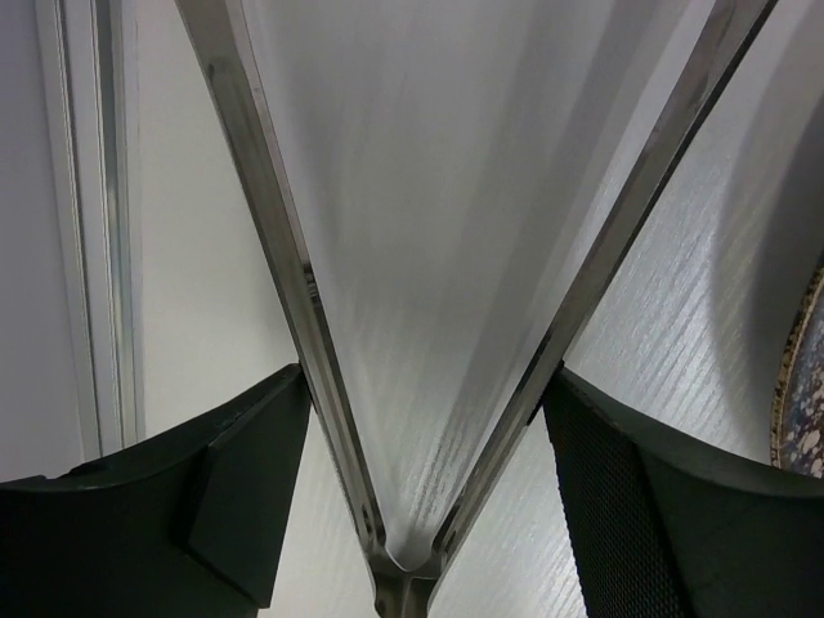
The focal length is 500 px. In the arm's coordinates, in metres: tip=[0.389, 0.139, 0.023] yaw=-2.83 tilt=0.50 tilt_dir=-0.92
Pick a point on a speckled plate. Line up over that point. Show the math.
Speckled plate: at (796, 443)
Going straight down, the gripper lands at: (425, 364)
Error right in the picture ~ 0.096 m
Error up in the picture ~ -0.003 m
Picture right, in the arm's axes = (cos(yaw), sin(yaw)) = (cos(-2.83), sin(-2.83)) = (-0.952, -0.307)
Picture up, in the arm's axes = (-sin(yaw), cos(yaw)) = (0.307, -0.952)
Move = error right * picture right + error up * picture up = 0.096 * (-0.952, -0.307) + (-0.003) * (0.307, -0.952) = (-0.092, -0.027) m
Target = tip + move = (0.389, 0.139) + (-0.092, -0.027) = (0.297, 0.112) m
Length of the move = sqrt((-0.092)**2 + (-0.027)**2) = 0.096 m
Lined up before moving (within 0.02 m)? 0.096 >= 0.02, so no
